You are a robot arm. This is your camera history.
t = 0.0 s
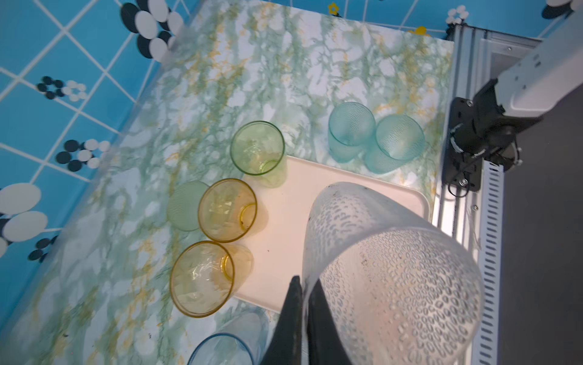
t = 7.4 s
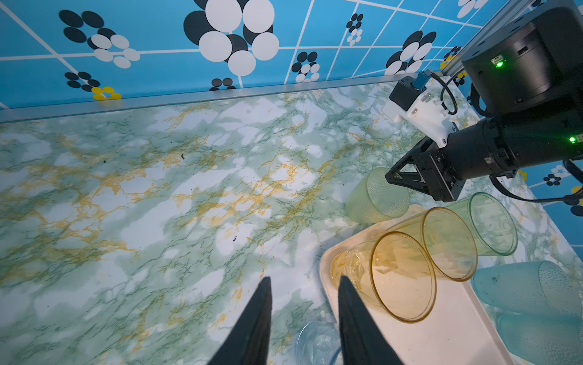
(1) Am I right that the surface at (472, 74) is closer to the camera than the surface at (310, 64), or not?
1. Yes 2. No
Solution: 1
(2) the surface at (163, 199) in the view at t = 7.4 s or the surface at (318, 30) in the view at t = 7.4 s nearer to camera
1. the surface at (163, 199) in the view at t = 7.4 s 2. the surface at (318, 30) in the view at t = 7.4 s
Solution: 1
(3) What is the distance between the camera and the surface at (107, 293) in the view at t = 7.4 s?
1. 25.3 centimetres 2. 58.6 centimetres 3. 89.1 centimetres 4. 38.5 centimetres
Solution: 1
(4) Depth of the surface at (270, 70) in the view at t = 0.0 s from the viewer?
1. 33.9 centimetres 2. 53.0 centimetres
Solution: 2
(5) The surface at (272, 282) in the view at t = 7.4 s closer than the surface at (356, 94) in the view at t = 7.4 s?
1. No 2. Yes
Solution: 2
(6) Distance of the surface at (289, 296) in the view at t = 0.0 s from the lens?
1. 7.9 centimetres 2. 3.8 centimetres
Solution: 1
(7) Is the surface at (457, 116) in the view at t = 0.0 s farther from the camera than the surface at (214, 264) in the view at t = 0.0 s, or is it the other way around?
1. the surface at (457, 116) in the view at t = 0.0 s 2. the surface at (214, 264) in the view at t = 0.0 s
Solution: 1
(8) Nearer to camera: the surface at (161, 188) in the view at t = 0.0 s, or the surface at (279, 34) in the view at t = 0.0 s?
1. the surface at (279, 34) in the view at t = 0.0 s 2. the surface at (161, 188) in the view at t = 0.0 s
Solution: 2
